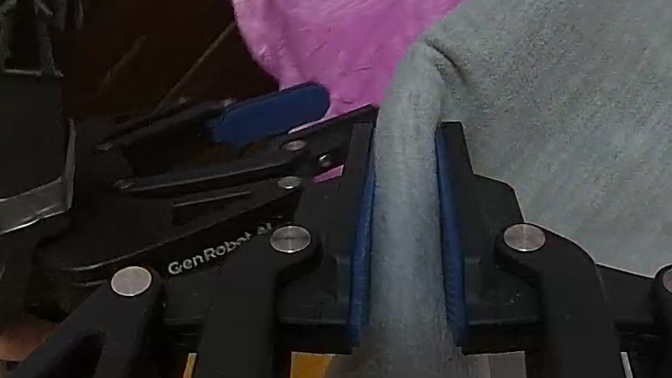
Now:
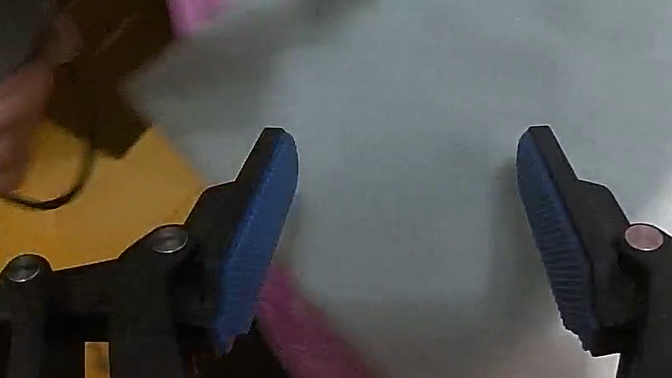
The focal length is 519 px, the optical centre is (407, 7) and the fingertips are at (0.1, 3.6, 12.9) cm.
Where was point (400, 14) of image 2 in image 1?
[513, 132]
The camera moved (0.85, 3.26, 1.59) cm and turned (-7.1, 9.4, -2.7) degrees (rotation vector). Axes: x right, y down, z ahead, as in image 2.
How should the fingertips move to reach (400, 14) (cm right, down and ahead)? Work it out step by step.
In image 1: (513, 132)
Lens distortion: too large to triangulate
Estimated depth ≈ 18.1 cm
Right of the camera = (x − centre x) × depth / focal length = (400 − 407) × 18.1 / 519 = -0.2 cm
Down from the camera = (y − centre y) × depth / focal length = (14 − 7) × 18.1 / 519 = 0.2 cm
From the fingertips = (right, down, depth) − fingertips = (-0.2, 0.2, 18.1) − (0.1, 3.6, 12.9) = (-0.3, -3.4, 5.2) cm
Would the fingertips close on that exact spot? no
